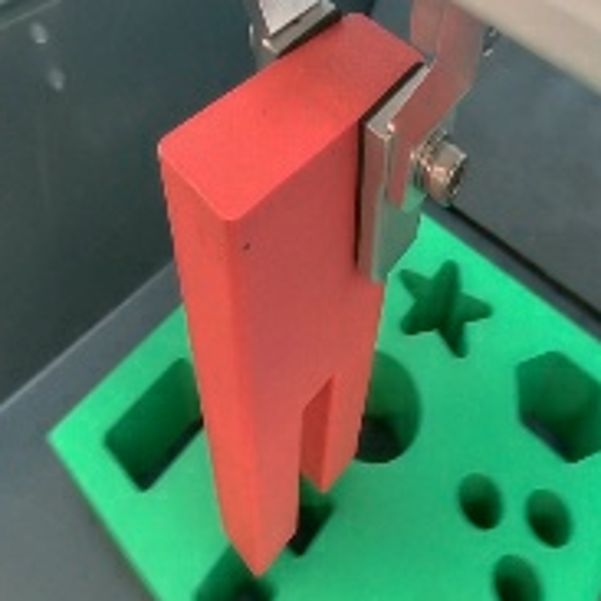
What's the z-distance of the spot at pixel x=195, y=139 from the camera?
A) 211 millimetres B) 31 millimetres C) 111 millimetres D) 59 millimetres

C

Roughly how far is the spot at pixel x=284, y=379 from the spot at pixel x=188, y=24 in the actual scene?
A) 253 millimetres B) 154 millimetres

A

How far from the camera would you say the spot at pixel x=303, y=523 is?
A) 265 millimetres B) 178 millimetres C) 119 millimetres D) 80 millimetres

A

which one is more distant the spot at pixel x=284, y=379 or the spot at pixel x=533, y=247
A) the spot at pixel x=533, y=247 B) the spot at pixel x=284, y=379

A

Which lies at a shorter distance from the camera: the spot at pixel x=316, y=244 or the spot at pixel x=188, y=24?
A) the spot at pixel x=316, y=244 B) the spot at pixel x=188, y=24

A

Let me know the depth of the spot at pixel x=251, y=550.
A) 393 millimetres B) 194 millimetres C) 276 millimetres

B

